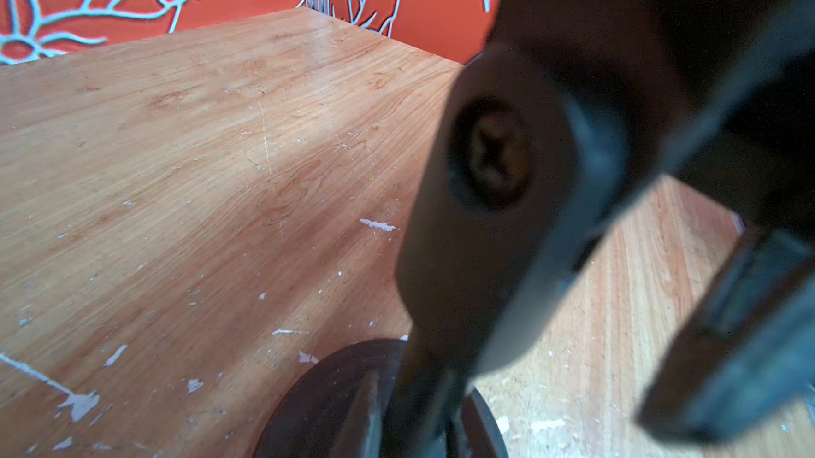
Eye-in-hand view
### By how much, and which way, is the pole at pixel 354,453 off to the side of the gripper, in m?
Left 0.011 meters

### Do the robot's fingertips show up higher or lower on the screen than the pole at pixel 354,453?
Higher

